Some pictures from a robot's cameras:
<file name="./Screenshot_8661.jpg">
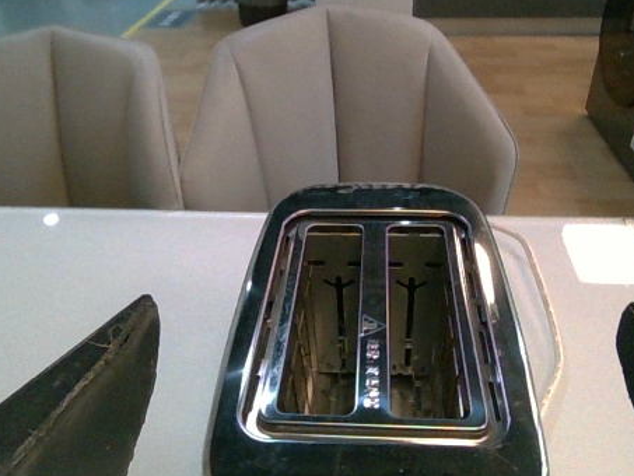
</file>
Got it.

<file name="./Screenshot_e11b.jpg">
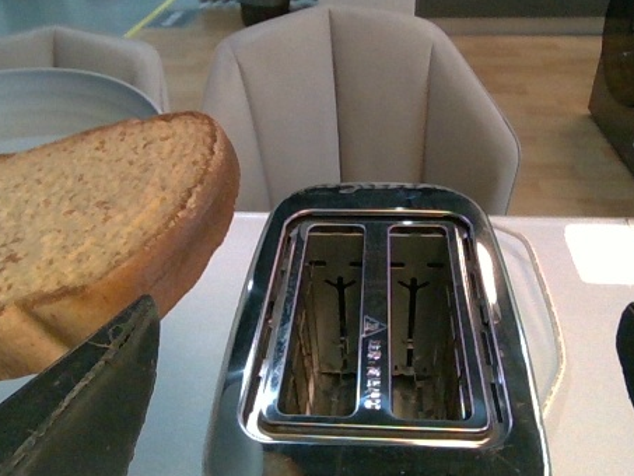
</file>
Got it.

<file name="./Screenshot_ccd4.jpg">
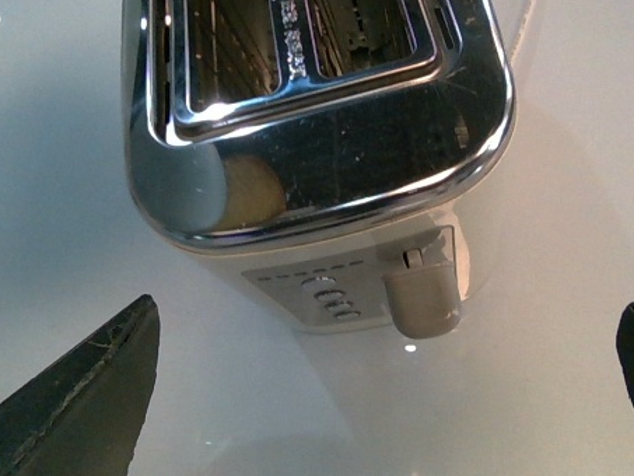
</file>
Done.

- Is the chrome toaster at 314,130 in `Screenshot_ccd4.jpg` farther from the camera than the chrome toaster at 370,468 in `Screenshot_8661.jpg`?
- Nope.
